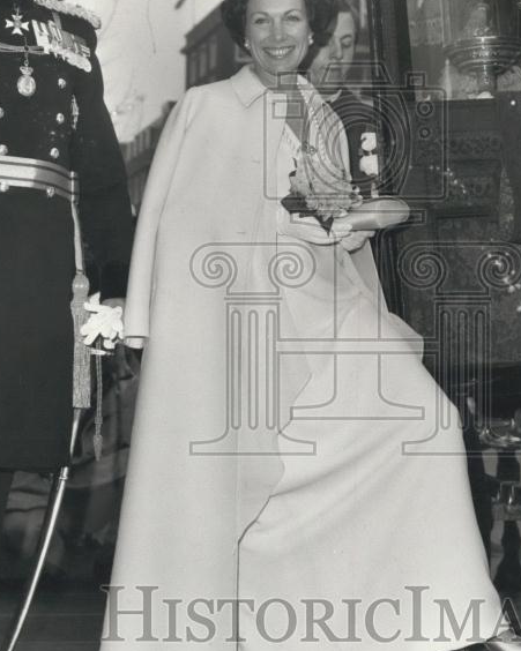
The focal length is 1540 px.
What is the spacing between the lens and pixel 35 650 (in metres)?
5.14

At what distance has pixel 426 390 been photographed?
3.92 metres

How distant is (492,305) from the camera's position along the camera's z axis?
489 centimetres

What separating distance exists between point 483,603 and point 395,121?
1684mm

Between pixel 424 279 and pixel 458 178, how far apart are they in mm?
337

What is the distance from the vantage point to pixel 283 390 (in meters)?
4.00

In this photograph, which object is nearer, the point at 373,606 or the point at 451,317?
the point at 373,606

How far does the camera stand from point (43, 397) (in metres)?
3.82

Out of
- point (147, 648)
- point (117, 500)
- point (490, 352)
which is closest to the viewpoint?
point (147, 648)

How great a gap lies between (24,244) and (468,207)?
164 cm

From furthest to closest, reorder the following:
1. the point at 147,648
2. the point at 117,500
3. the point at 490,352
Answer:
the point at 117,500 → the point at 490,352 → the point at 147,648

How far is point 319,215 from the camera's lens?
4.00 meters

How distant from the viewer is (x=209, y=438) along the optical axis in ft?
13.0

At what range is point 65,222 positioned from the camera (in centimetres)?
390

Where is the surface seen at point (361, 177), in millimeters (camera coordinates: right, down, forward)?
(278, -410, 4254)

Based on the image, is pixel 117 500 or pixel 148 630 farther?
pixel 117 500

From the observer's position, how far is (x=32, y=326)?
12.5 feet

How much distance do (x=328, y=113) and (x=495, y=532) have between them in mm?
3677

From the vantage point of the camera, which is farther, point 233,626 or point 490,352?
point 490,352

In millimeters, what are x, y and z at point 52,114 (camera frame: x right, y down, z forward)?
(-521, -528, 3843)

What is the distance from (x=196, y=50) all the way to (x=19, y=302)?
149 cm

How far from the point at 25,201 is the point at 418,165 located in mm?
1508

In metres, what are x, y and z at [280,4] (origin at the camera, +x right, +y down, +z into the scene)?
(0.05, -0.86, 4.08)
